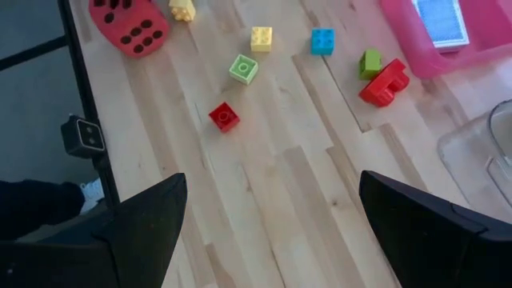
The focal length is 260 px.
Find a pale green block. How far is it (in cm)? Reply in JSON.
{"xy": [244, 67], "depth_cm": 39.0}
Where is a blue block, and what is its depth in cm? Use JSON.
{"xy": [322, 35], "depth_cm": 38.9}
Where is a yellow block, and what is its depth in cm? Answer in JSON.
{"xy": [262, 32], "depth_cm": 40.0}
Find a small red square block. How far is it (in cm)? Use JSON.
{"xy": [222, 115], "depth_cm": 37.5}
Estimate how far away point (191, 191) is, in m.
0.373
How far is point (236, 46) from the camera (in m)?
0.420
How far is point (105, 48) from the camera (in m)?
0.441
